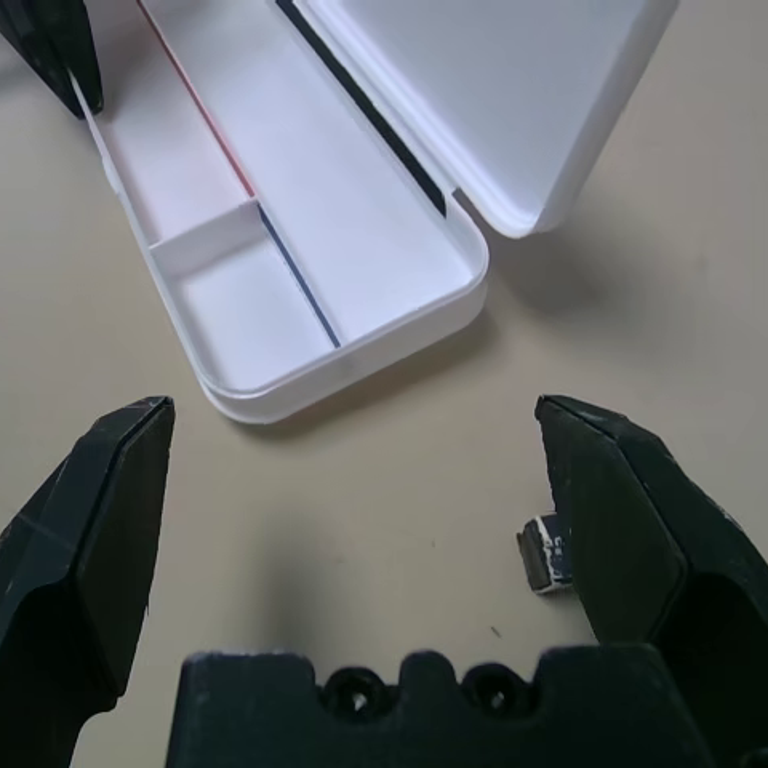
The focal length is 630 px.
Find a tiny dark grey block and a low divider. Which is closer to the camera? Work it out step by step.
Tiny dark grey block: at (546, 554), depth ≈ 14.2 cm
Low divider: at (202, 237), depth ≈ 20.6 cm
Compare the depths: 14.2 < 20.6
Closer to the camera: tiny dark grey block
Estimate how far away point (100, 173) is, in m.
0.242
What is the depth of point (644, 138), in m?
0.220
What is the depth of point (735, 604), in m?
0.073
